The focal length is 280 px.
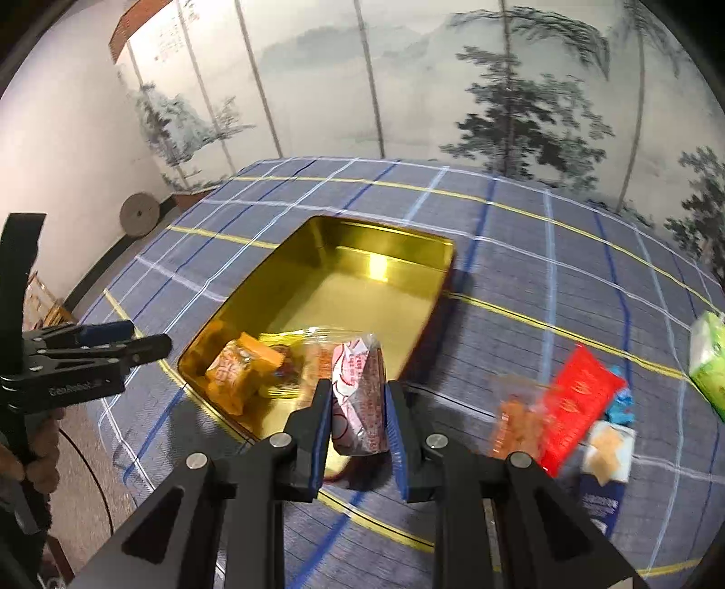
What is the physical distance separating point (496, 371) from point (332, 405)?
0.16 metres

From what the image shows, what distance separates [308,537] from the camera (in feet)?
0.49

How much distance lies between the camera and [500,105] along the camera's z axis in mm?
602

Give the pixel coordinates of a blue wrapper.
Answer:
(621, 403)

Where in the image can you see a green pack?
(709, 363)

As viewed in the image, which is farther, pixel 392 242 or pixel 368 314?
pixel 392 242

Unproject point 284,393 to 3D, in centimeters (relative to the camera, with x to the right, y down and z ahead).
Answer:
(-6.2, 6.8, 22.4)

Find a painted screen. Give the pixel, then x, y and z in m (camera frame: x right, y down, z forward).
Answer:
(408, 91), at (0.177, -0.771, 0.727)

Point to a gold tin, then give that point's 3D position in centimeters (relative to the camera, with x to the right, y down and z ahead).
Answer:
(363, 290), at (0.6, -2.4, 29.4)

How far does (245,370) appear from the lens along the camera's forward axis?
212mm

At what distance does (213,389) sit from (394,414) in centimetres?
18.5

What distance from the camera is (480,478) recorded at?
0.209 feet

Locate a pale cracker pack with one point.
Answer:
[607, 449]

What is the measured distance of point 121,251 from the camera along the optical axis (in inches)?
80.84

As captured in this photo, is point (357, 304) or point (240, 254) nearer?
point (357, 304)

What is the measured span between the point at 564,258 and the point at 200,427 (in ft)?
1.50

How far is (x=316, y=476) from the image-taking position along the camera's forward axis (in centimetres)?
6.9

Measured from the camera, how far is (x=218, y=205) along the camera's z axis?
0.53 meters

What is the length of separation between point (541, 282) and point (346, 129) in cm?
102.5

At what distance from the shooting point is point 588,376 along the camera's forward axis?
164 millimetres

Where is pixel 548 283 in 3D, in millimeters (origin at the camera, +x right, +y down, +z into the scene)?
(217, -34, 260)

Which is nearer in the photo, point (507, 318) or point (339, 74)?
point (507, 318)

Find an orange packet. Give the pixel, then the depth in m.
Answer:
[517, 422], 0.154 m
